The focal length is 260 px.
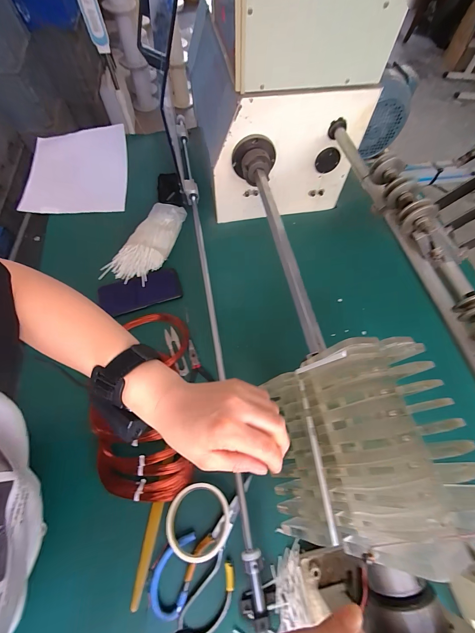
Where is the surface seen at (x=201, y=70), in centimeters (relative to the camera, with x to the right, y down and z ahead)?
(-9.4, -64.0, 69.4)

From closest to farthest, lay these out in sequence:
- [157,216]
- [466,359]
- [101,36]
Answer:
[466,359]
[157,216]
[101,36]

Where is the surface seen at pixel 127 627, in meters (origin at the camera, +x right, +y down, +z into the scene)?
(-0.140, 0.399, 0.341)

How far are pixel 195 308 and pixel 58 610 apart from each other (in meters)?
0.634

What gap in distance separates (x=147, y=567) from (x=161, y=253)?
20.99 inches

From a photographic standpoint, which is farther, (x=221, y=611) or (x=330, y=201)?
(x=330, y=201)

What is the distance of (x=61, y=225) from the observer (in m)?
0.658

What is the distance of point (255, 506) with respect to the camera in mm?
404

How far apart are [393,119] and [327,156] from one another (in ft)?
0.937

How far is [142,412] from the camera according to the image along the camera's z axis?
0.794 ft

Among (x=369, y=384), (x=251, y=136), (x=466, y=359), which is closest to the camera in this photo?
(x=369, y=384)

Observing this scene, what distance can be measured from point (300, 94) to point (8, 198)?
1.620 meters

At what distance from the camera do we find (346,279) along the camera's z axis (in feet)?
2.617

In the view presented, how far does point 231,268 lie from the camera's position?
30.71 inches

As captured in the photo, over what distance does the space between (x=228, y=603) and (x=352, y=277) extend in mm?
756

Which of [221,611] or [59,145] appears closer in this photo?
[221,611]

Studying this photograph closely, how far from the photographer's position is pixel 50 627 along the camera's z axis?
0.342 meters

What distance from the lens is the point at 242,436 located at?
20.7 cm

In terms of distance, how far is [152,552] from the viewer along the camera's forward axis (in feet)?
1.231

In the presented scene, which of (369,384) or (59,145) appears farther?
(59,145)

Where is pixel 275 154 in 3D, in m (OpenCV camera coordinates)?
(0.077, -0.326, 0.530)

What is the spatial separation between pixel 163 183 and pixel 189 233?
14.6 cm

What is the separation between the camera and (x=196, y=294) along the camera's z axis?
0.807 meters
